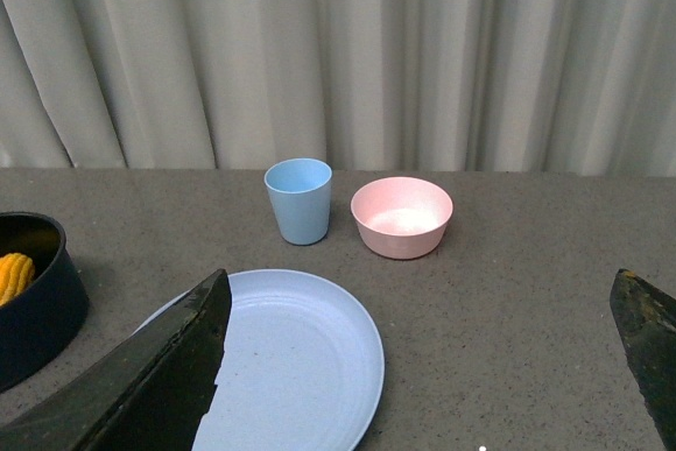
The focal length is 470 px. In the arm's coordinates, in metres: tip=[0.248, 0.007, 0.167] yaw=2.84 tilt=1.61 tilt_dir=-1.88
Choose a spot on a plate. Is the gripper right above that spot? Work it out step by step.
Plate: pixel (298, 381)
Where the gripper would land: below the picture
Error right in the picture ≈ -0.077 m
Error up in the picture ≈ 0.184 m
Picture right, in the arm's axes = (cos(yaw), sin(yaw)) = (cos(2.84), sin(2.84)) = (-0.955, 0.297)
Picture up, in the arm's axes = (-sin(yaw), cos(yaw)) = (-0.297, -0.955)
Move = error right × picture right + error up × picture up = -0.077 × (-0.955, 0.297) + 0.184 × (-0.297, -0.955) = (0.019, -0.199) m
New position = tip + move = (0.248, 0.007) + (0.019, -0.199) = (0.267, -0.192) m
Length of the move = √(0.019² + (-0.199)²) = 0.200 m
Lined up (within 0.02 m)? 0.200 ≥ 0.02, so no
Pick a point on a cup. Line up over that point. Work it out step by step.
Cup: pixel (291, 206)
Where the gripper would land: below the picture
Error right in the picture ≈ -0.104 m
Error up in the picture ≈ 0.364 m
Picture right, in the arm's axes = (cos(yaw), sin(yaw)) = (cos(2.84), sin(2.84)) = (-0.955, 0.297)
Picture up, in the arm's axes = (-sin(yaw), cos(yaw)) = (-0.297, -0.955)
Move = error right × picture right + error up × picture up = -0.104 × (-0.955, 0.297) + 0.364 × (-0.297, -0.955) = (-0.009, -0.379) m
New position = tip + move = (0.248, 0.007) + (-0.009, -0.379) = (0.239, -0.372) m
Length of the move = √((-0.009)² + (-0.379)²) = 0.379 m
Lined up to begin with (within 0.02 m)? 0.379 ≥ 0.02, so no
